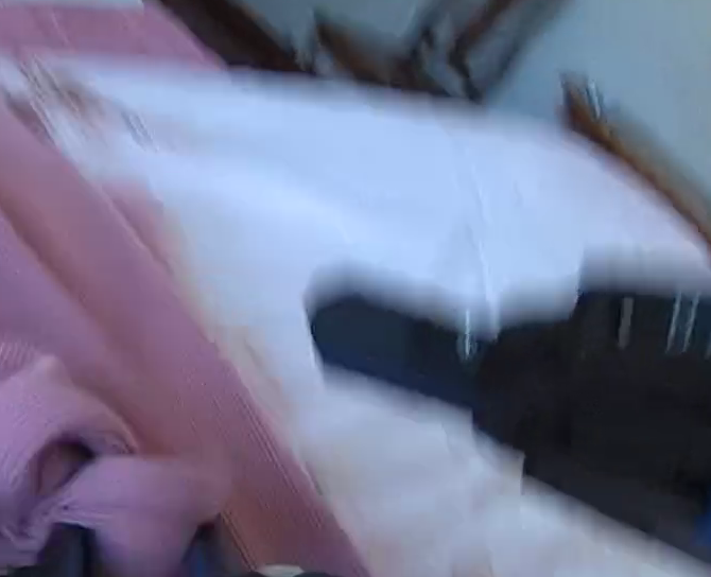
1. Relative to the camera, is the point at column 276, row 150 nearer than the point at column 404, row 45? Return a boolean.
true
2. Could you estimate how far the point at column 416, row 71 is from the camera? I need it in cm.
about 252.9 cm
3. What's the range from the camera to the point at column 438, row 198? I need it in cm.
about 45.9 cm
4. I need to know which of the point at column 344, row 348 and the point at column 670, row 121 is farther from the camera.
the point at column 670, row 121
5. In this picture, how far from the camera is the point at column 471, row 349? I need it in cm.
about 18.1 cm
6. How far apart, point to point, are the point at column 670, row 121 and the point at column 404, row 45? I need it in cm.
about 93.5 cm
